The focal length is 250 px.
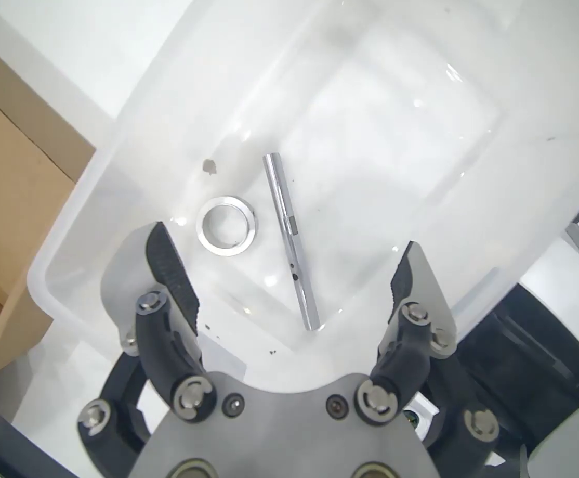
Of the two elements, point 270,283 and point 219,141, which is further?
point 270,283

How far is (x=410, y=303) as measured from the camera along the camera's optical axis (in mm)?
89

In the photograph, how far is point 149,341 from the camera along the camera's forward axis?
7.2cm

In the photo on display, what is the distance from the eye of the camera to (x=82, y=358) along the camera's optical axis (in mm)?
243

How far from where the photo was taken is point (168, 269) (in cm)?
10.5

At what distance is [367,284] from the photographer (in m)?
0.220

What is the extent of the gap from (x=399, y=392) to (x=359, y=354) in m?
0.182

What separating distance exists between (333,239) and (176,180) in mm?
142

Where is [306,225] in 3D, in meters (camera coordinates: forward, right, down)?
(0.211, 0.014, -0.011)

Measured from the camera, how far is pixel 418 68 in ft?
0.609

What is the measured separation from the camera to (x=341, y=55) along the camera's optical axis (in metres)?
0.184

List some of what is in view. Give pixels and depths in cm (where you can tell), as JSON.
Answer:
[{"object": "clear plastic tray", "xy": [100, 175]}, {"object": "slim metal rod", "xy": [289, 241], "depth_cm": 20.9}, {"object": "metal ring", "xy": [226, 227]}]

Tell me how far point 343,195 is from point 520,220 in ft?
0.498

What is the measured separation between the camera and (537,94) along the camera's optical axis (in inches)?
7.35

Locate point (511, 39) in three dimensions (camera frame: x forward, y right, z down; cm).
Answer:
(17.9, 17.8, -16.0)

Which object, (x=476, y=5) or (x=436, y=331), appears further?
(x=476, y=5)

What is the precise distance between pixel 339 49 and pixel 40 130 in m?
0.228
